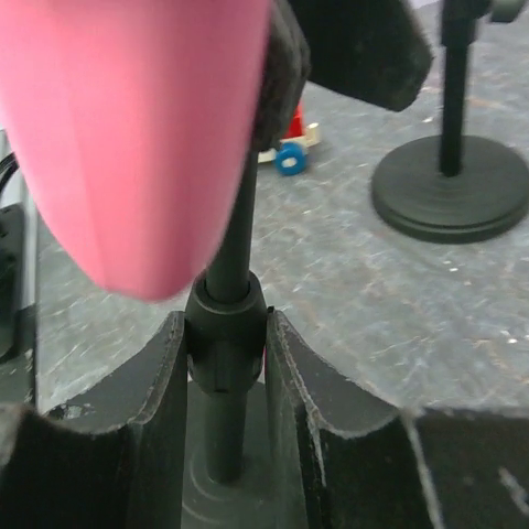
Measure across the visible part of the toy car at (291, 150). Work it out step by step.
Physical size ≈ 5.2 cm
Edges: (277, 168), (313, 123)
Size in pixels = √((313 - 277)² + (168 - 123)²) = 58 px
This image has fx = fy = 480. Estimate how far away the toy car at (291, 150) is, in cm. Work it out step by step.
Distance = focal length × physical size / size in pixels = 480 × 5.2 / 58 = 43.0 cm
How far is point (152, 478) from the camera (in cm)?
7.1
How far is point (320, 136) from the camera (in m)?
0.46
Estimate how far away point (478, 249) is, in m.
0.32
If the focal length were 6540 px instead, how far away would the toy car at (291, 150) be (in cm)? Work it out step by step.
Distance = focal length × physical size / size in pixels = 6540 × 5.2 / 58 = 586.3 cm
